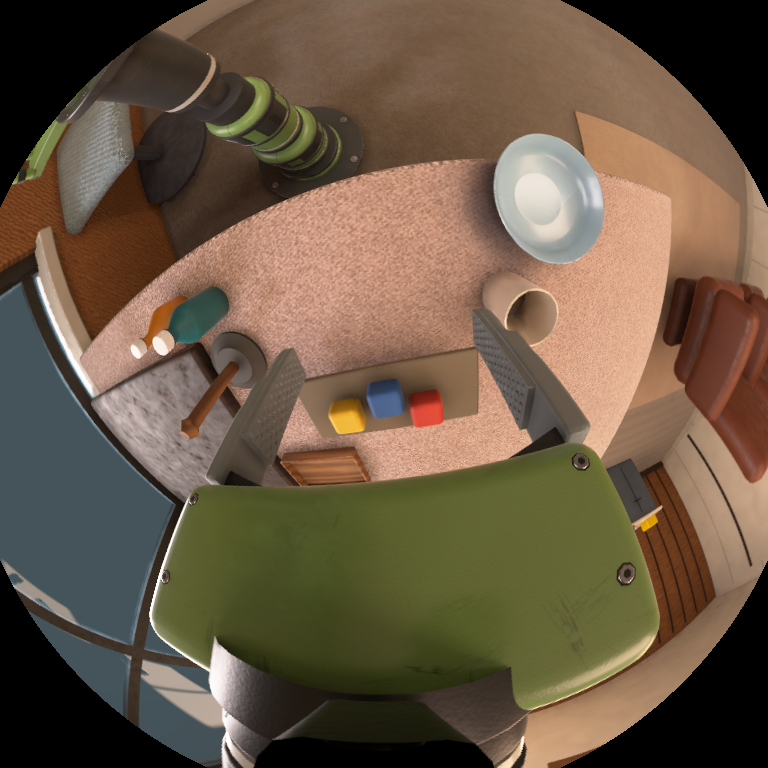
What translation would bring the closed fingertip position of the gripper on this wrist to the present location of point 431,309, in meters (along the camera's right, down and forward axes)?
(0.068, -0.083, 0.203)

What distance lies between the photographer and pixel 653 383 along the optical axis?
1.296m

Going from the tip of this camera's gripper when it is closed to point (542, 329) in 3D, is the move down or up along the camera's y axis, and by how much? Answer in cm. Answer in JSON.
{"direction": "up", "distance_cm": 4.7}

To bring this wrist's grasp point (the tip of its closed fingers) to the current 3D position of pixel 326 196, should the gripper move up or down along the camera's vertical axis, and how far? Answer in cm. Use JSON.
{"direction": "up", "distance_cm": 21.1}

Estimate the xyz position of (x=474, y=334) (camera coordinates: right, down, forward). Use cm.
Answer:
(5.1, -2.8, 13.4)

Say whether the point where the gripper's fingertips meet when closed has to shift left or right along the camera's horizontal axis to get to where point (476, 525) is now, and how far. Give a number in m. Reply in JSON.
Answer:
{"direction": "right", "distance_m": 0.016}

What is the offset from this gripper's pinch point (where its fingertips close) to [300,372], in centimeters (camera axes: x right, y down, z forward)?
(-5.0, 1.6, 0.6)

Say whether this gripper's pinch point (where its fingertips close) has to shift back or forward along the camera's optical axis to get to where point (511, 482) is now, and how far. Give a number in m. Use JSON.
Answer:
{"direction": "back", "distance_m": 0.104}

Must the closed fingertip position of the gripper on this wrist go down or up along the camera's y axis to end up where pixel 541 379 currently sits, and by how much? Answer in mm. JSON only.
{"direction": "down", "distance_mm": 21}

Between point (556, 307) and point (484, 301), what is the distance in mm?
105

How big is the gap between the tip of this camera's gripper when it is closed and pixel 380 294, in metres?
0.216

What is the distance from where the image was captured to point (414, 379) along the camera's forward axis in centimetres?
33.6

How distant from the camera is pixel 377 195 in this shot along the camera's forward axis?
253 mm

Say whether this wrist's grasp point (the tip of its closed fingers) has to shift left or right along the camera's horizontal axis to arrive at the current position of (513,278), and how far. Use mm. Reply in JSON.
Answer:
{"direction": "right", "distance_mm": 163}

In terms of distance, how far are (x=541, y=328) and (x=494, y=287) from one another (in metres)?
0.081

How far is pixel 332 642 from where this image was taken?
0.079 feet

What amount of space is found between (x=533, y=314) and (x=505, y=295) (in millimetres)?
77

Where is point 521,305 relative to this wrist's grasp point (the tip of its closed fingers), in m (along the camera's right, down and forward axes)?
(0.206, -0.094, 0.185)

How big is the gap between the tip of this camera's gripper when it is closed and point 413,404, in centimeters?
19.3

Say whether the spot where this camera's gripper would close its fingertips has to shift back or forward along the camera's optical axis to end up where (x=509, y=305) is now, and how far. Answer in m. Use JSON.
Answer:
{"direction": "forward", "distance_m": 0.104}
